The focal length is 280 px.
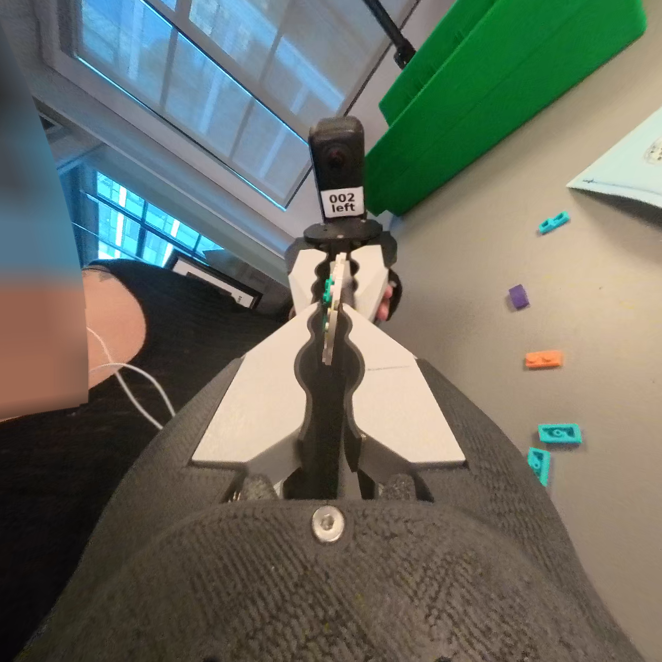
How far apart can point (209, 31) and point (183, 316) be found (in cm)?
299.8

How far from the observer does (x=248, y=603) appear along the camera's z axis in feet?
0.135

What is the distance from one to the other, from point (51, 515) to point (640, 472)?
0.288 meters

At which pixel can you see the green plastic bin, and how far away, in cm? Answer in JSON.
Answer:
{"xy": [483, 107], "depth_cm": 27.9}

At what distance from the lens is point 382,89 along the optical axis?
7.110 feet

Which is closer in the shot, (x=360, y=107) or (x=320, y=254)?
(x=320, y=254)

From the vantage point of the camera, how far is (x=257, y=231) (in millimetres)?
2996

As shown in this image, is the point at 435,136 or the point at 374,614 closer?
the point at 374,614

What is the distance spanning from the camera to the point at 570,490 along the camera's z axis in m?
0.126

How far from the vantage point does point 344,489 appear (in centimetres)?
24.4

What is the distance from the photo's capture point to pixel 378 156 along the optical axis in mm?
345

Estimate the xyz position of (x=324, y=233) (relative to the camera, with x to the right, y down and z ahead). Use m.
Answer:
(-0.006, -0.090, 0.256)

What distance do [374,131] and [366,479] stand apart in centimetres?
285.5

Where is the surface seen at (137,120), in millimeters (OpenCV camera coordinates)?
(-1821, -1973, 2607)

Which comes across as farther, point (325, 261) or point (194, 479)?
point (325, 261)

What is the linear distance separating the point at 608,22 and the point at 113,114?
365.6cm

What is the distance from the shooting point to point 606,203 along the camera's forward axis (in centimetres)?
17.6

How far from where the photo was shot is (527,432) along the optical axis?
15.1 cm

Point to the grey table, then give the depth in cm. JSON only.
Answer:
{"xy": [465, 322], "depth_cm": 22.3}
